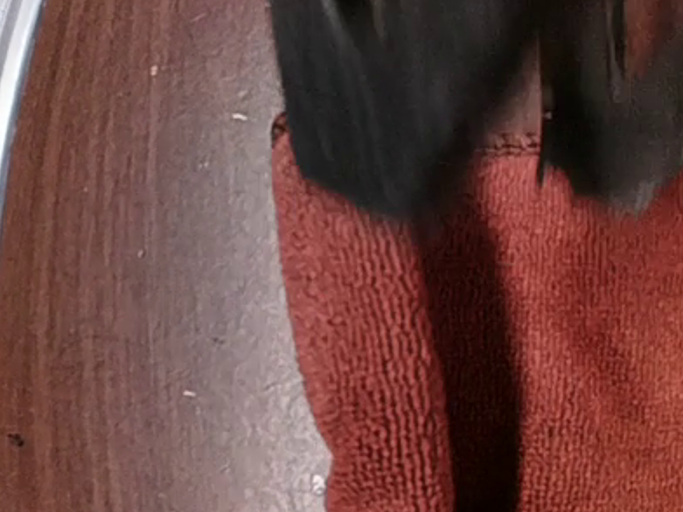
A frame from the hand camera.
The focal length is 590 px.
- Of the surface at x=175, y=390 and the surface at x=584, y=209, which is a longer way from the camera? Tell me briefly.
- I'd go with the surface at x=175, y=390.
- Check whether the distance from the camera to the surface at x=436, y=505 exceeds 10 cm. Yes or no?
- no
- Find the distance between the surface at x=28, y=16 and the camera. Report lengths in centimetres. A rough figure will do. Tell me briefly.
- Looks like 18 cm.
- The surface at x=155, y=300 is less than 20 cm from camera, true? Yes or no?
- yes
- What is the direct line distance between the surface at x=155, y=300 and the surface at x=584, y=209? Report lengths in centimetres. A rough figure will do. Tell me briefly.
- Around 10 cm.
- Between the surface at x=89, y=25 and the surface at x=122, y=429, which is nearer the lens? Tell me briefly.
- The surface at x=122, y=429 is nearer.
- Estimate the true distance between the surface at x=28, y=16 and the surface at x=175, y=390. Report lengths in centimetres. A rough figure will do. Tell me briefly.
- Best guess: 14 cm.
